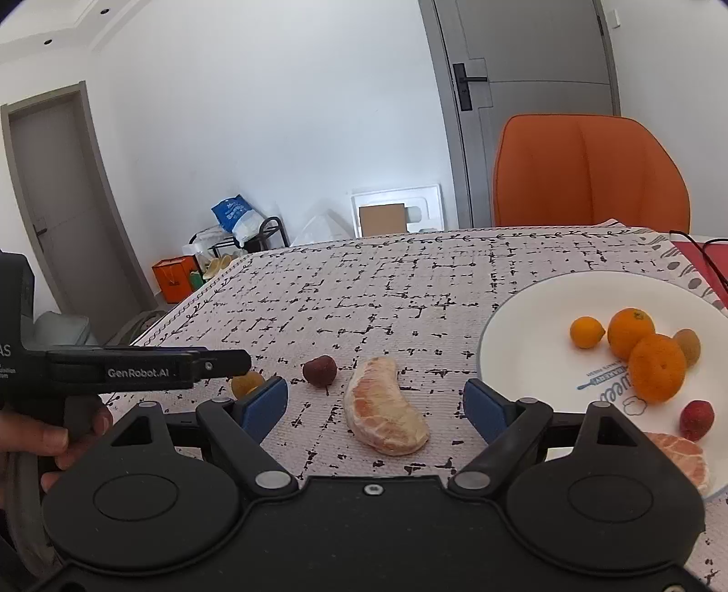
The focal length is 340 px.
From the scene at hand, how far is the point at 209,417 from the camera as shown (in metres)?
0.077

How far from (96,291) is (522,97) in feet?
9.768

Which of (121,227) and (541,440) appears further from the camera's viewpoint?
(121,227)

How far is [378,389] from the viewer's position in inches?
8.54

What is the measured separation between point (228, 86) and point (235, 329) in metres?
1.869

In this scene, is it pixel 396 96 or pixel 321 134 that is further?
pixel 321 134

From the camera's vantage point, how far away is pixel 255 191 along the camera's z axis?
1879mm

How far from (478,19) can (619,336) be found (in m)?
1.604

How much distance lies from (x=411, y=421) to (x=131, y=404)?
27.7cm

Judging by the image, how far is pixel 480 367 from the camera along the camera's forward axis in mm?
181

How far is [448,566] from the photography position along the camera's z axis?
3.6cm

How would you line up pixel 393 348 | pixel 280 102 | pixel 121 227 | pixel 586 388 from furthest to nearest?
pixel 121 227
pixel 280 102
pixel 393 348
pixel 586 388

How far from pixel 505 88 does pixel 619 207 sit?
101.1 centimetres

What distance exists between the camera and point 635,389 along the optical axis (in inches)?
6.16

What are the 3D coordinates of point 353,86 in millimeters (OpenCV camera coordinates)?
(-102, -1048, 1428)

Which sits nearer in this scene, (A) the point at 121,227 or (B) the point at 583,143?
(B) the point at 583,143

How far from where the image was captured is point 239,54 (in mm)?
1425

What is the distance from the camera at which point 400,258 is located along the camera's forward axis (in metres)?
0.423

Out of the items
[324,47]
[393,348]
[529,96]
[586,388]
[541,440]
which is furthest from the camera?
[324,47]

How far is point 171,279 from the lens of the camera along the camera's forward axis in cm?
224.1

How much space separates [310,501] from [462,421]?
164mm

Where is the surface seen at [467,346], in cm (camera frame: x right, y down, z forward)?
(7.3, 3.6, 25.6)

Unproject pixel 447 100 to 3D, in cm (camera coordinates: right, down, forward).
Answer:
(33.6, -92.1, 134.8)
